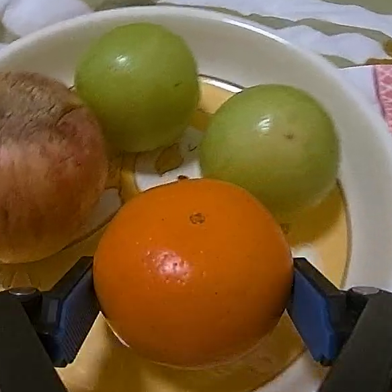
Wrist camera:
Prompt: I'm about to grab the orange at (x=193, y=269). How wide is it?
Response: 5.1 cm

